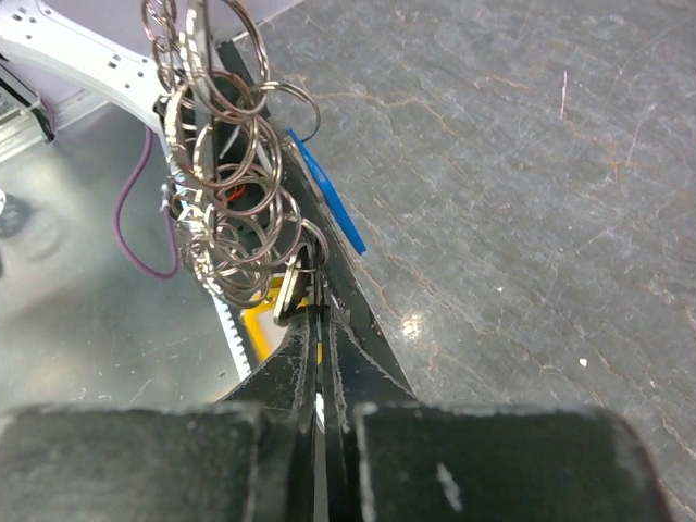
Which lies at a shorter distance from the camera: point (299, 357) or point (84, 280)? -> point (299, 357)
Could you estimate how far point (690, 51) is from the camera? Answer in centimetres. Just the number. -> 54
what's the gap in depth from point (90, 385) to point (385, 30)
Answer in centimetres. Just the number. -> 12
